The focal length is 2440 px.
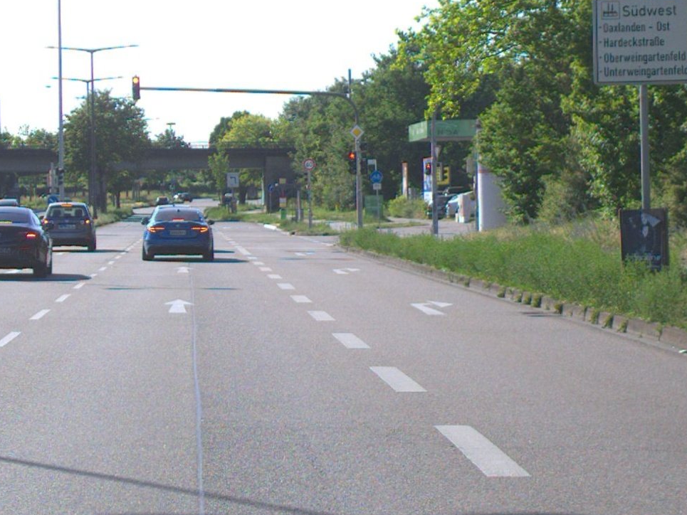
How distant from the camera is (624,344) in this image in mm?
26186

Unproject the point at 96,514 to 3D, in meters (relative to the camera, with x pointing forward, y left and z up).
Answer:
(11.74, 1.19, -1.23)

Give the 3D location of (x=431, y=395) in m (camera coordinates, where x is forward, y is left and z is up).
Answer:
(19.03, -0.68, -1.07)

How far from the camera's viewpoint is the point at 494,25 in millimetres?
72919

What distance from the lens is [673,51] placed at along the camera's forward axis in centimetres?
3264

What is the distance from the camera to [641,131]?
56.4m

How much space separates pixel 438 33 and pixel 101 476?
2439 inches

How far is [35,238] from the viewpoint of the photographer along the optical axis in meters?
48.2

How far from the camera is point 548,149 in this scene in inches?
2869

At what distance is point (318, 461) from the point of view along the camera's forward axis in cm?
1428

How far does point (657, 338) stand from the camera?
90.3ft

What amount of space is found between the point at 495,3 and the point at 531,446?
58.2 metres

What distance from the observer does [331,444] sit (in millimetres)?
15221

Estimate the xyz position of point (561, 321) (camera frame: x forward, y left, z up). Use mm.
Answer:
(30804, -2728, -798)

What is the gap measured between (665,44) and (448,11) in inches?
1698
